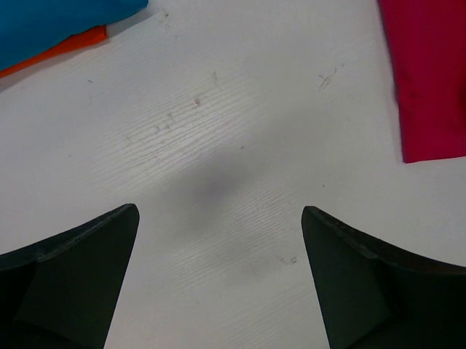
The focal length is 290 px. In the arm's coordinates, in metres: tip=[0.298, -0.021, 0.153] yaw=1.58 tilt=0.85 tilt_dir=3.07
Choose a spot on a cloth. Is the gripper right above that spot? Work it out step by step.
Cloth: at (426, 29)
Spot straight below the gripper: (212, 191)
Offset right in the picture ≈ 0.207 m
Offset up in the picture ≈ 0.158 m
Picture right, in the arm's axes = (cos(yaw), sin(yaw)) = (cos(1.58), sin(1.58)) = (-0.009, 1.000)
Picture up, in the arm's axes = (-sin(yaw), cos(yaw)) = (-1.000, -0.009)
Move = offset right · picture right + offset up · picture up = 0.207 · (-0.009, 1.000) + 0.158 · (-1.000, -0.009) = (-0.160, 0.206) m
New position = tip + move = (0.298, -0.021) + (-0.160, 0.206) = (0.138, 0.185) m
Length of the move = √((-0.160)² + 0.206²) = 0.261 m
Lined up (within 0.02 m)? 0.261 ≥ 0.02, so no
